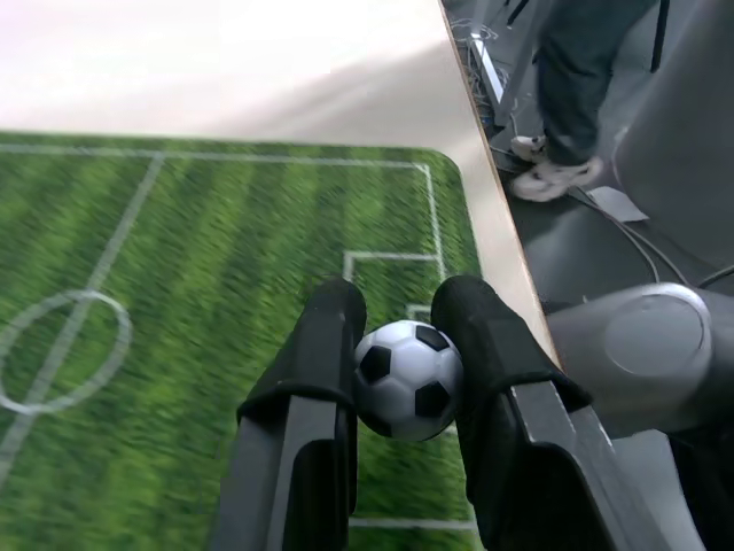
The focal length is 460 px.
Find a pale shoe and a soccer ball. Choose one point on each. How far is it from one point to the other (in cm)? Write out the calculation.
Pale shoe: at (555, 173), depth ≈ 128.2 cm
Soccer ball: at (407, 377), depth ≈ 7.6 cm
Offset in the image plane ≈ 61.5 cm
Depth offset = 128.2 - 7.6 = 120.6 cm
Straight-line distance = sqrt(offset in the image plane^2 + depth offset^2) = sqrt(61.5^2 + 120.6^2) = 135.4 cm
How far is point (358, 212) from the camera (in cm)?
16.5
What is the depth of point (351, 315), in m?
0.084
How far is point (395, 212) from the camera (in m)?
0.165
